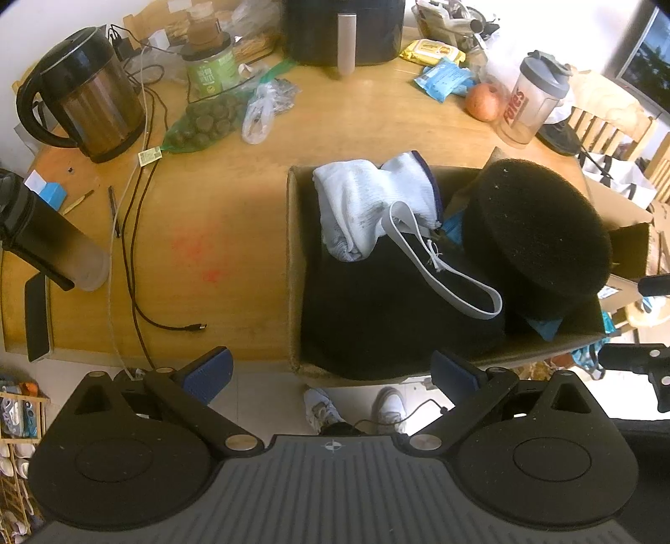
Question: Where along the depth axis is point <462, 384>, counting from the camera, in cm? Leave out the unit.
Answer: 9.5

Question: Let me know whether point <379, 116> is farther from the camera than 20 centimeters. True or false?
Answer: true

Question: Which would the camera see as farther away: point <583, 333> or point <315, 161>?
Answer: point <315, 161>

